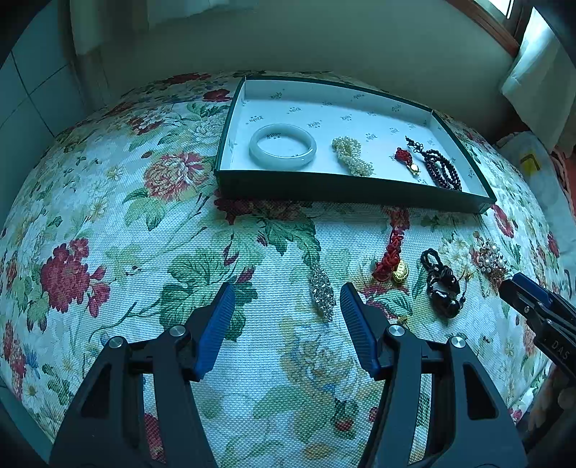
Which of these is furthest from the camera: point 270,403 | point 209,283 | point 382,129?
point 382,129

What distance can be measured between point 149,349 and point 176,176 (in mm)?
172

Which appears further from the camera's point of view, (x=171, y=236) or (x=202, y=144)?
(x=202, y=144)

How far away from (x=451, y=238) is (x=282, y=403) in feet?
0.727

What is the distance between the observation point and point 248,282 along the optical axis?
150mm

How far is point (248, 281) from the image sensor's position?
151mm

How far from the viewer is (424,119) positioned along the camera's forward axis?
1.005 ft

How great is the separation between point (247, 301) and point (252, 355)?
0.037m

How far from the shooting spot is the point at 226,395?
0.109m

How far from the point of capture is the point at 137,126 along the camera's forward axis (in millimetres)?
237

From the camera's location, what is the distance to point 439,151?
27.6 centimetres

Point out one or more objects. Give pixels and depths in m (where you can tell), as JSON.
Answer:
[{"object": "jade bangle", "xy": [282, 145]}, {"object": "tabletop", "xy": [107, 215], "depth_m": 0.162}, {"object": "red-knot charm", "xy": [407, 160], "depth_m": 0.233}]

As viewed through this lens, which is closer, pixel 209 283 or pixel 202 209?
pixel 209 283

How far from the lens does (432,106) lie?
0.491m

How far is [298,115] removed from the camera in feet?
0.869

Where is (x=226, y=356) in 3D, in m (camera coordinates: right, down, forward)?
(-0.039, 0.079, 0.123)

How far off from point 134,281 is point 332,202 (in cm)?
17.9

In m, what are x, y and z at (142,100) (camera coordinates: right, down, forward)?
(-0.288, -0.262, 0.313)
